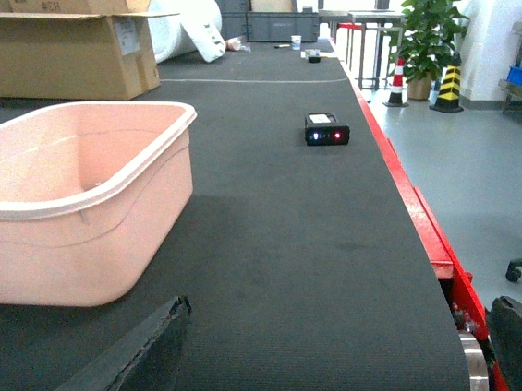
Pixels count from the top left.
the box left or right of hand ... Left.
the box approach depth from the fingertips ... 202 millimetres.
